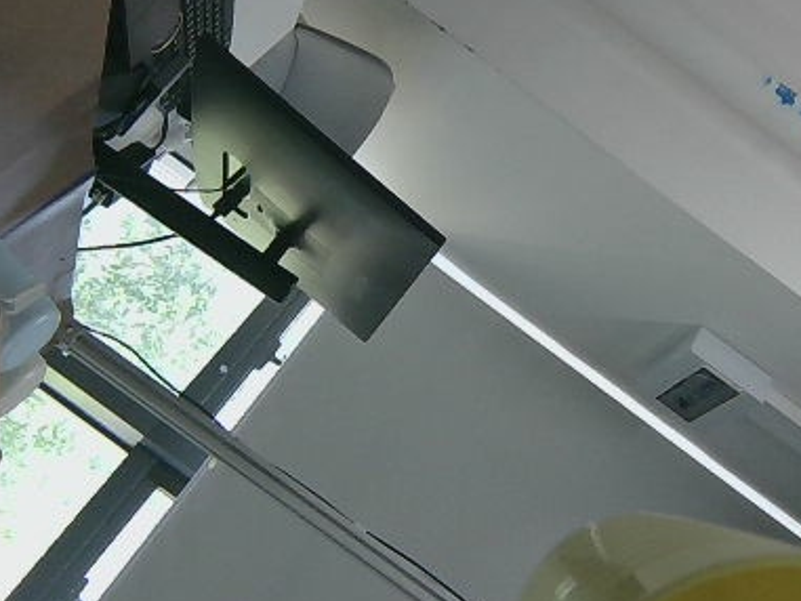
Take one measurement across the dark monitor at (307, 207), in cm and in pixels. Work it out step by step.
True size ≈ 31.6 cm
Edges: (189, 107), (404, 289)
Size in the image = √((404 - 189)² + (289 - 107)²) = 282 px
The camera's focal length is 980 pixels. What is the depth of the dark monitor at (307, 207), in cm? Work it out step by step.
Distance from the camera = focal length × true size / size in the image = 980 × 31.6 / 282 = 109.8 cm
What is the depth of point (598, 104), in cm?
239.8
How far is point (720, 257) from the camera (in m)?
2.399
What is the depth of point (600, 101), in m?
2.404
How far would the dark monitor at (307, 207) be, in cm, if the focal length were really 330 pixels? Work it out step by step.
Distance from the camera = focal length × true size / size in the image = 330 × 31.6 / 282 = 37.0 cm
